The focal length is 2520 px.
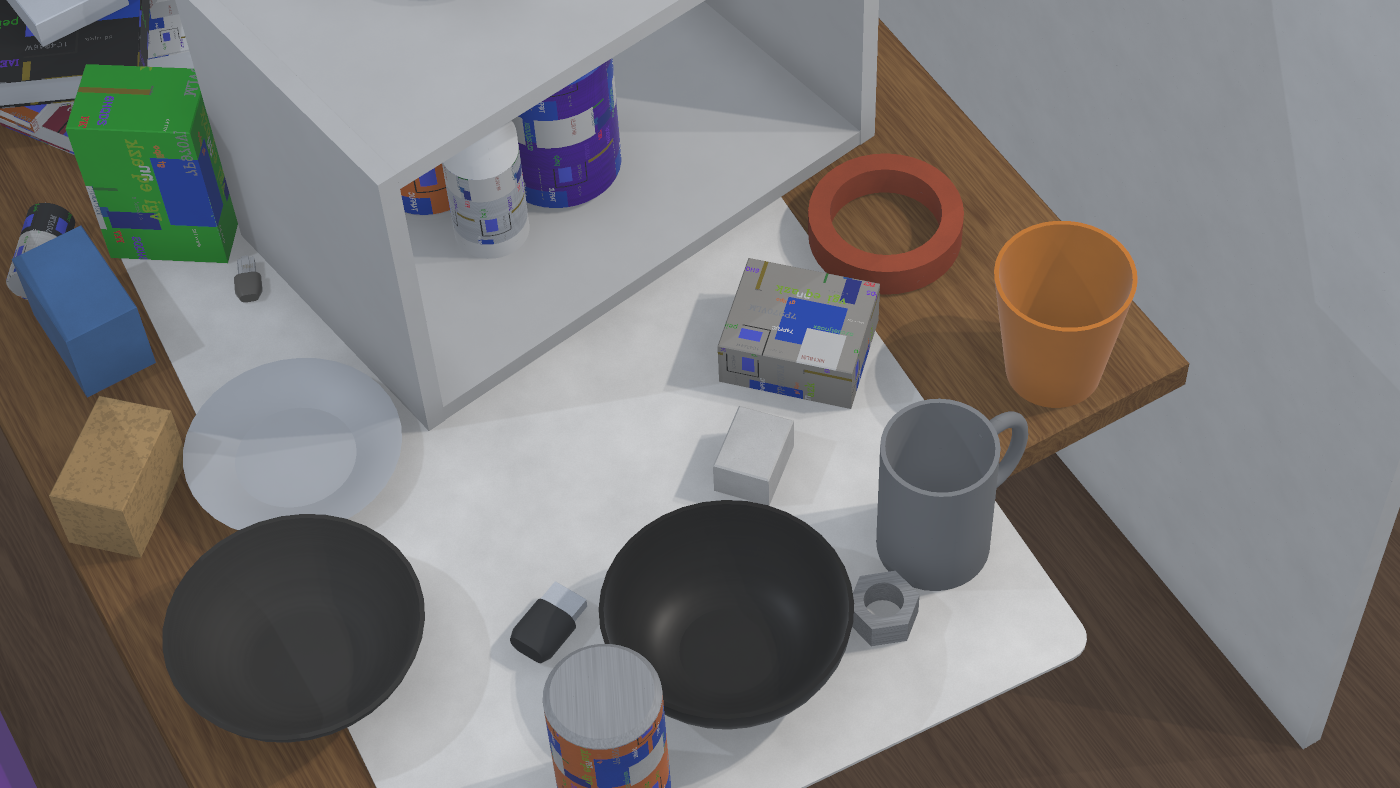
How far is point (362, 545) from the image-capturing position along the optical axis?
1548mm

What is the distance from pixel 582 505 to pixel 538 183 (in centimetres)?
24.0

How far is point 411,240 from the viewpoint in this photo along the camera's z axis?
1719 millimetres

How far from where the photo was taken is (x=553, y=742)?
4.565ft

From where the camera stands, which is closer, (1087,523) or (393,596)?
(393,596)

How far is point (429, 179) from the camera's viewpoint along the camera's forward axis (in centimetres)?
169.7

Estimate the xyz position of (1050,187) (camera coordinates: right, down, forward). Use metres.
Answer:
(0.316, -0.186, 2.271)

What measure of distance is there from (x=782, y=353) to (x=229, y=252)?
400 mm

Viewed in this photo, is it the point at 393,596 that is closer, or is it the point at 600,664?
the point at 600,664

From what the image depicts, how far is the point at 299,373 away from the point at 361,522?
12.0 centimetres

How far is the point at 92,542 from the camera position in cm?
159.2

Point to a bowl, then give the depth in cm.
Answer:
(293, 627), 155.0 cm

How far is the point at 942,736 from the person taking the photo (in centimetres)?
233.8

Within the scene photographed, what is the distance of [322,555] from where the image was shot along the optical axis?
1.558 metres

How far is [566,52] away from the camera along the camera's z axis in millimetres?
1502

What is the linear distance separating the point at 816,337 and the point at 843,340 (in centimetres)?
1.8

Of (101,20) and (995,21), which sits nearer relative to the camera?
(101,20)

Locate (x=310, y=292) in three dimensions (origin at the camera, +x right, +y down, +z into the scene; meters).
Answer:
(-0.261, -0.068, 1.684)
